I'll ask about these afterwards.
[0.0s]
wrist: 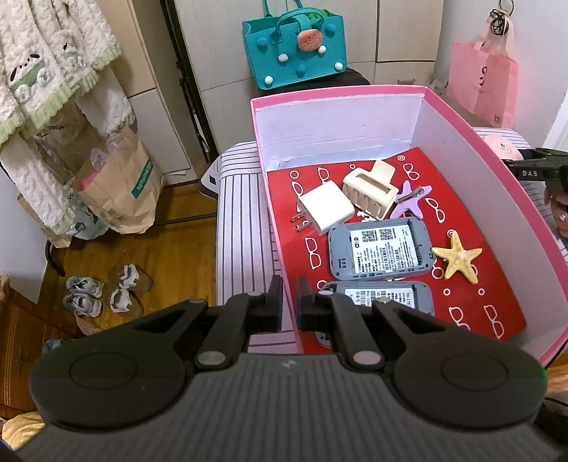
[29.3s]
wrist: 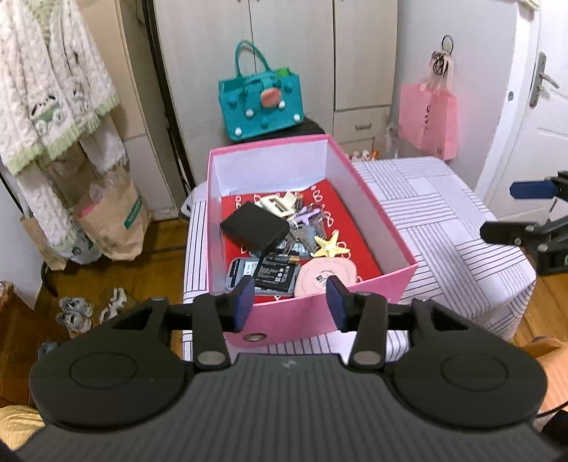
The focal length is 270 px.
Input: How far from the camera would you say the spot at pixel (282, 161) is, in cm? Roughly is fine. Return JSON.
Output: {"result_cm": 46}
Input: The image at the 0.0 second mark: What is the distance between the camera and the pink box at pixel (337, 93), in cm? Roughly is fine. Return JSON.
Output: {"result_cm": 25}
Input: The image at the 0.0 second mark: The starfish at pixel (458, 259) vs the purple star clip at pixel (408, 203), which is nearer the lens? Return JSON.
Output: {"result": "starfish"}
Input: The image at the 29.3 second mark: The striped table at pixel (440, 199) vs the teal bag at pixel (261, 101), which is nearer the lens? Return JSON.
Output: {"result": "striped table"}
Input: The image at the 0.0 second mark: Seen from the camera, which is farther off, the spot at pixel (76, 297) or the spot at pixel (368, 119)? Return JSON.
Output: {"result": "spot at pixel (76, 297)"}
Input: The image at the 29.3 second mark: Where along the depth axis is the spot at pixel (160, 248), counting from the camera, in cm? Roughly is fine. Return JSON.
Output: {"result_cm": 128}
